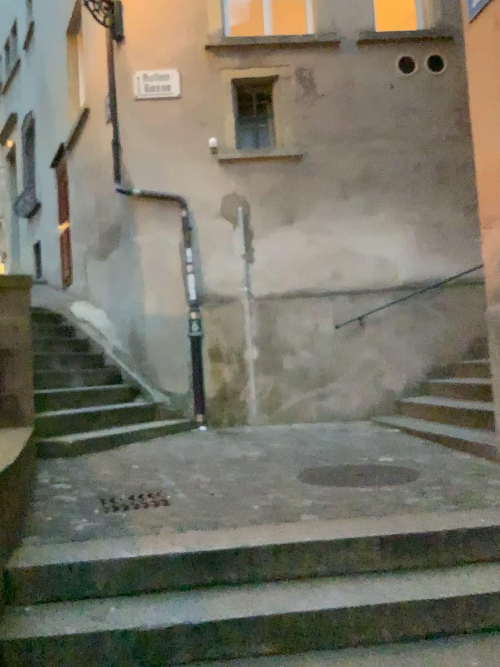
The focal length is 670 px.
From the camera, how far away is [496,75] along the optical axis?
13.1 ft

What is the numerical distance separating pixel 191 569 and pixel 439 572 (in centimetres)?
99

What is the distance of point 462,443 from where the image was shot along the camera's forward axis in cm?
477

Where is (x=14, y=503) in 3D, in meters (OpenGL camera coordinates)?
(-0.96, -0.69, -2.74)

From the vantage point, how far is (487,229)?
168 inches

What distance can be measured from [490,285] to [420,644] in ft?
8.30

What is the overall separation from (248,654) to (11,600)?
890 mm

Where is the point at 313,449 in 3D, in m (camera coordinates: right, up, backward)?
(0.47, -0.85, -4.99)

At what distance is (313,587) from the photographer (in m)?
2.61

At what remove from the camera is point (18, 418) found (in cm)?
480

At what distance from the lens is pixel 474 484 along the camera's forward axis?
3.59m

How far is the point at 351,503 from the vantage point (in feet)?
10.9

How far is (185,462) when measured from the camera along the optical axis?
15.7 ft

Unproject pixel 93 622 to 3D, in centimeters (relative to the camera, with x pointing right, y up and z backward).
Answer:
(-56, -103, -241)

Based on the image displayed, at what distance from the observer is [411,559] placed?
2.80m

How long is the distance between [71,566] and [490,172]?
10.7 feet
